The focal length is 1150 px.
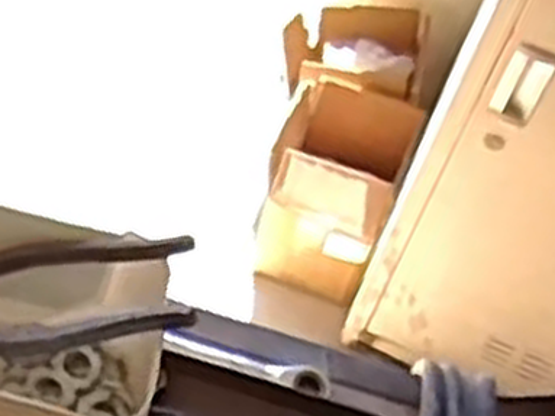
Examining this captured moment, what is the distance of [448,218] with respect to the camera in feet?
4.529

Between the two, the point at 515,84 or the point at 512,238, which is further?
the point at 512,238

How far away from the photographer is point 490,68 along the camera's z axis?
3.959 ft

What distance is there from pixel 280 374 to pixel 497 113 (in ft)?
2.429

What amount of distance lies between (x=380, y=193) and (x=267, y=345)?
3.338ft

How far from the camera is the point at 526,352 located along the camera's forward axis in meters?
1.505

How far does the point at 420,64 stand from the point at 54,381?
4.526 ft

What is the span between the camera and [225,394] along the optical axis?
0.538 meters

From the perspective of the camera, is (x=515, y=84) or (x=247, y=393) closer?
(x=247, y=393)

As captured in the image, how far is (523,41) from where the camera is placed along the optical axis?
45.30 inches

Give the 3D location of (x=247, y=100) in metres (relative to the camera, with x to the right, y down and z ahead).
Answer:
(-0.050, -0.175, 1.877)

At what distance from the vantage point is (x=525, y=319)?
1.461m

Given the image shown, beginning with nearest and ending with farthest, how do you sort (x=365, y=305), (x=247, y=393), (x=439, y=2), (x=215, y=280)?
(x=247, y=393) < (x=365, y=305) < (x=439, y=2) < (x=215, y=280)

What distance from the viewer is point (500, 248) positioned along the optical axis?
1386 millimetres

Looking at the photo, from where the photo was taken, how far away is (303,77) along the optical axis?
1684mm

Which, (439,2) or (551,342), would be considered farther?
(439,2)

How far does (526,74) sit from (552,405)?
667 millimetres

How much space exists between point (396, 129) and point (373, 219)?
146 millimetres

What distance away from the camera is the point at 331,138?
5.495 ft

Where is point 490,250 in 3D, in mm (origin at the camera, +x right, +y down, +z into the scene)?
(249, 49, 1393)

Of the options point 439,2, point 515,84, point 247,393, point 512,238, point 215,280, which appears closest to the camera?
point 247,393

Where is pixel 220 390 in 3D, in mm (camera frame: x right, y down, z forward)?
(-26, 84, 538)

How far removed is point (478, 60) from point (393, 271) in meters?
0.358
